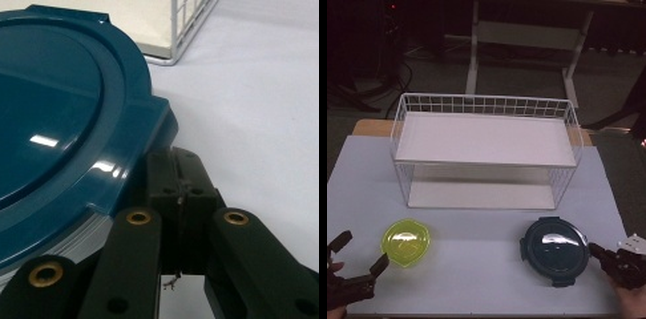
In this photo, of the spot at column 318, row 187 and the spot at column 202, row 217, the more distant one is the spot at column 318, row 187.
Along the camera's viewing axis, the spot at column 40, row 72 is 0.14 m out.
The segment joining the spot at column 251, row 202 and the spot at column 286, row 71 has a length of 0.11 m.
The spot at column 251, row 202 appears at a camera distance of 0.16 m.
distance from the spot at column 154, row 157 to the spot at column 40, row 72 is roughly 0.09 m
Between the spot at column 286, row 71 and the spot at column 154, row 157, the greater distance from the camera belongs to the spot at column 286, row 71.
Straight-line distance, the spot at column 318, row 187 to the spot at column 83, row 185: 0.13 m.
